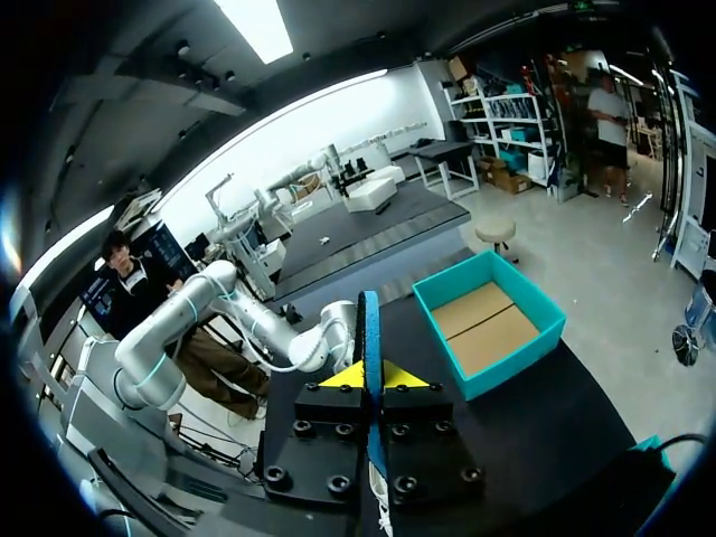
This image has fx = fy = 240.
[INFO] the spot at x=407, y=139 distance from the spot at x=458, y=369 (feet): 15.6
[INFO] 3D distance between the spot at x=189, y=216 and the spot at x=177, y=219 (feet): 1.3
[INFO] closer one (the spot at x=458, y=369, the spot at x=177, y=219): spot at x=458, y=369
